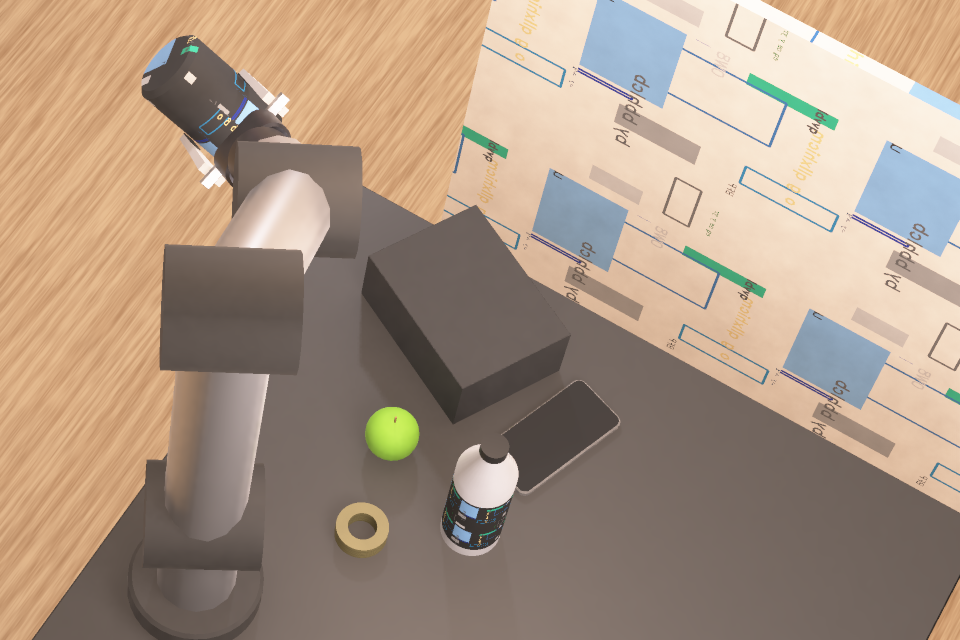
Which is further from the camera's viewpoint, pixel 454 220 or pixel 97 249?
pixel 97 249

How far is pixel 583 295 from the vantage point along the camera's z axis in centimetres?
388.8

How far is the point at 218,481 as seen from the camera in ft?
8.782

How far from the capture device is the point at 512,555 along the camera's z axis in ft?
10.102

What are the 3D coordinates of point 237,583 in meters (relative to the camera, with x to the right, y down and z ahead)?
(-0.256, 0.278, 2.979)

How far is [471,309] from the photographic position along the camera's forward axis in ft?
10.287

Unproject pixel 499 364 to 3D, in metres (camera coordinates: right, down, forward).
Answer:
(0.021, 0.049, 3.104)

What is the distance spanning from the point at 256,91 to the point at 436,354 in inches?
15.22

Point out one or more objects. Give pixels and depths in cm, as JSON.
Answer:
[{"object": "bottle", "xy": [479, 496], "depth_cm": 295.6}, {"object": "box", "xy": [464, 313], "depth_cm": 313.2}]

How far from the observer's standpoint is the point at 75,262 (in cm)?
408.2

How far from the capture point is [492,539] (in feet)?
10.015

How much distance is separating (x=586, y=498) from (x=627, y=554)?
7.9cm

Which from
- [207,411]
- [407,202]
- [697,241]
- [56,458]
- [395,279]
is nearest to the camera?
[207,411]

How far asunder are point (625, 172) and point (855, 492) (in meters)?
0.635

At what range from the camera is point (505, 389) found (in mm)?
3157

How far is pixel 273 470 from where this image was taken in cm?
309.2

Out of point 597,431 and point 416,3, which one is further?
point 416,3

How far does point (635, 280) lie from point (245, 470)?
120.4 centimetres
